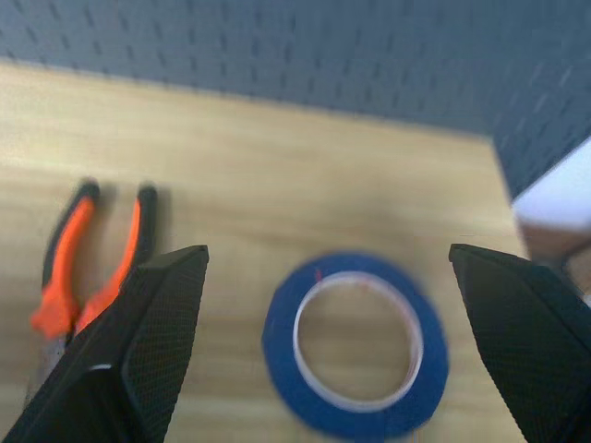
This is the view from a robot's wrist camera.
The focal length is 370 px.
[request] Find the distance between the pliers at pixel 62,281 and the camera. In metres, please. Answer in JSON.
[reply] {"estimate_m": 0.192}
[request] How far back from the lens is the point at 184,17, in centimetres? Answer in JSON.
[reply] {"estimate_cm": 26.5}
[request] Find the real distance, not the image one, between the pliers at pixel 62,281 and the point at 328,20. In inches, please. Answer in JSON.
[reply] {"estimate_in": 9.5}
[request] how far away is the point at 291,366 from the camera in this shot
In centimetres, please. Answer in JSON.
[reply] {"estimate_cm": 18.4}
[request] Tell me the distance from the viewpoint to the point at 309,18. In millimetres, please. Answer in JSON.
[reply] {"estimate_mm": 259}
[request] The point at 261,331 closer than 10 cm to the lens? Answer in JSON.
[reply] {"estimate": false}
